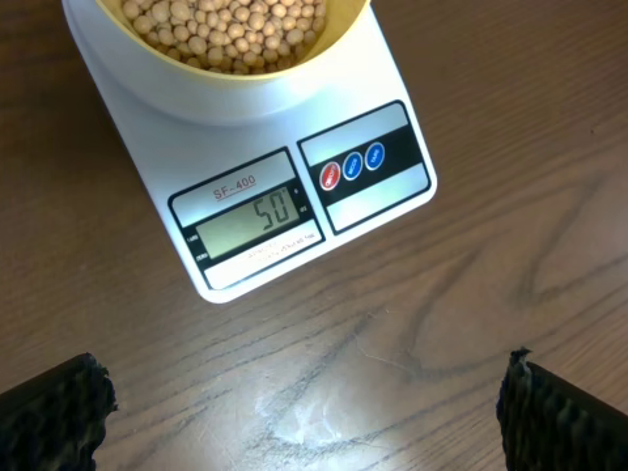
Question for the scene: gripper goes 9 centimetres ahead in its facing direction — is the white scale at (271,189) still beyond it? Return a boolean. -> true
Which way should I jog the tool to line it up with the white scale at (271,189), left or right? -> left
